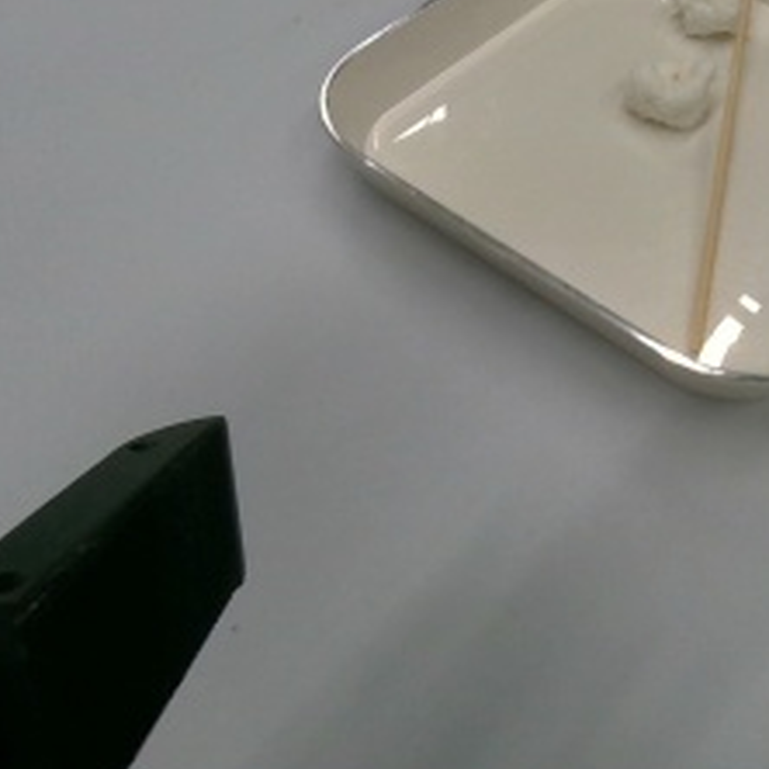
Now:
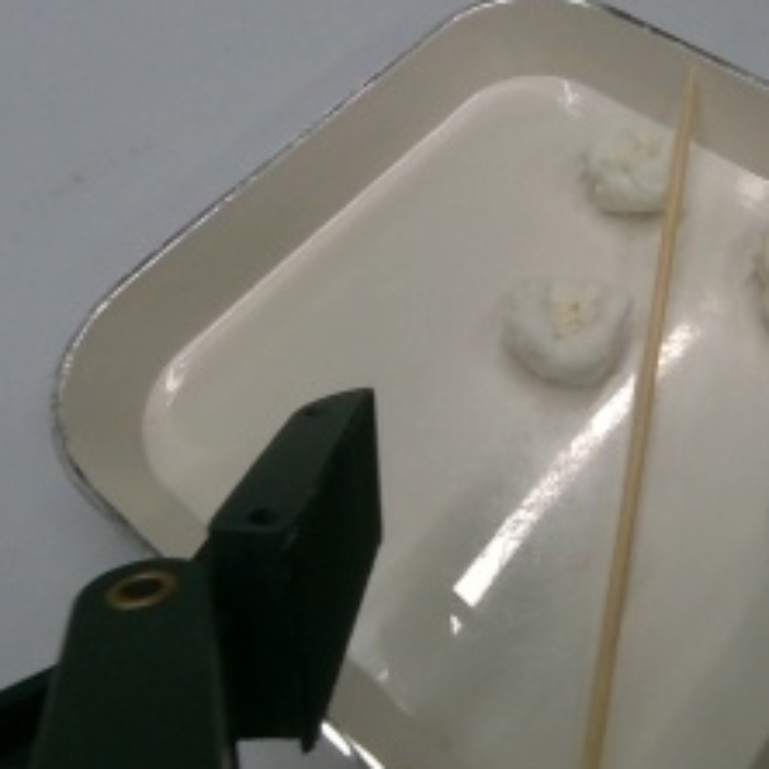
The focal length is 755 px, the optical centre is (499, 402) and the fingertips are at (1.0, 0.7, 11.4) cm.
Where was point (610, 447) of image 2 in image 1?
[703, 161]
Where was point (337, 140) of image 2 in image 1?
out of view
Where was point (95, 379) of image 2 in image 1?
[344, 101]
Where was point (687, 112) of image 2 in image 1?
out of view
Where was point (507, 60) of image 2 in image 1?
out of view
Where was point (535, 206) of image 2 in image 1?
[639, 31]
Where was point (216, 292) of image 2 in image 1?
[416, 71]
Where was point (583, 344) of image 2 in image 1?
[685, 89]
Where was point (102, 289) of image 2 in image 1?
[338, 52]
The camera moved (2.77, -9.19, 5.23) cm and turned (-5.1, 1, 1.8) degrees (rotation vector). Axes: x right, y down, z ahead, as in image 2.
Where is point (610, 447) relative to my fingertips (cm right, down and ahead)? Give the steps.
Same point in image 1: (703, 161)
Lens distortion: small
Corrected for the turn = (703, 161) rotated by (5.1, -1, -1.8) degrees = (687, 80)
Disparity in y = 80 − 447 = -367 px
Pixels from centre = 80 − 402 = -322 px
Depth = (focal length × move down − pixels from centre × move ahead) ÷ disparity = (755 × (-9.19) − (-322) × 5.23) ÷ (-367) = (-6938.45 − (-1684.06)) ÷ (-367) = -5254.39 ÷ (-367) = 14.3 cm
Right of the camera = (x − centre x) × depth ÷ focal length = (610 − 499) × 14.3 ÷ 755 = 2.1 cm
Down from the camera = (y − centre y) × depth ÷ focal length = (447 − 402) × 14.3 ÷ 755 = 0.9 cm
Offset = (right, down, depth) − fingertips = (2.1, 0.9, 14.3) − (1.0, 0.7, 11.4) = (1.1, 0.2, 2.9) cm
If I closed now, would that point be between the fingertips? no
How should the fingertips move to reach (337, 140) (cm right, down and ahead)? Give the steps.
Same point in image 1: out of view, so can't triangulate
Depth ≈ 16.2 cm
Right of the camera = (x − centre x) × depth ÷ focal length = (337 − 499) × 16.2 ÷ 755 = -3.5 cm
Down from the camera = (y − centre y) × depth ÷ focal length = (140 − 402) × 16.2 ÷ 755 = -5.6 cm
Offset = (right, down, depth) − fingertips = (-3.5, -5.6, 16.2) − (1.0, 0.7, 11.4) = (-4.5, -6.3, 4.8) cm
If I closed now, would that point be between the fingertips? no
